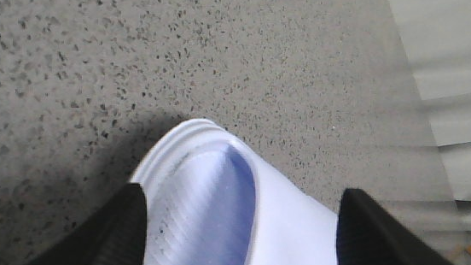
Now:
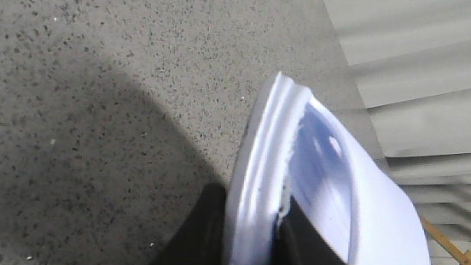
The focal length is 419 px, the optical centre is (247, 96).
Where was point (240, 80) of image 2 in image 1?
[331, 109]
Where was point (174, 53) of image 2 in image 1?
[279, 78]
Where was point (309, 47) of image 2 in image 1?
[388, 79]
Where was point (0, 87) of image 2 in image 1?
[150, 103]
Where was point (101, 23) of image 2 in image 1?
[225, 47]
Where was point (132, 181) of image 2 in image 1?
hidden
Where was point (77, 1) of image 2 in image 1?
[207, 25]
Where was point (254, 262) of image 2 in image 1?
moved
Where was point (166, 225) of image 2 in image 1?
hidden
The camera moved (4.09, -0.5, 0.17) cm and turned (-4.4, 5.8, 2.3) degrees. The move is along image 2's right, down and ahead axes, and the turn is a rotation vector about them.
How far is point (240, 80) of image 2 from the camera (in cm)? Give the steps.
Match in image 1: (331, 109)
Lens distortion: small
Corrected for the turn = (331, 109) rotated by (4.4, -5.8, -2.3) degrees = (287, 74)
Parallax in x = 287 - 240 = 47 px
Pixels from centre = 287 - 247 = 40 px
Depth = (focal length × move right - pixels from centre × move ahead) / parallax = (419 × 4.09 - 40 × 0.17) / 47 = (1713.71 - 6.8) / 47 = 1706.91 / 47 = 36.3 cm
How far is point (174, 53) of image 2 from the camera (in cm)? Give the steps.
Match in image 1: (279, 78)
Lens distortion: small
Corrected for the turn = (279, 78) rotated by (4.4, -5.8, -2.3) degrees = (235, 45)
Parallax in x = 235 - 174 = 61 px
Pixels from centre = 235 - 247 = -12 px
Depth = (focal length × move right - pixels from centre × move ahead) / parallax = (419 × 4.09 - (-12) × 0.17) / 61 = (1713.71 - (-2.04)) / 61 = 1715.75 / 61 = 28.1 cm
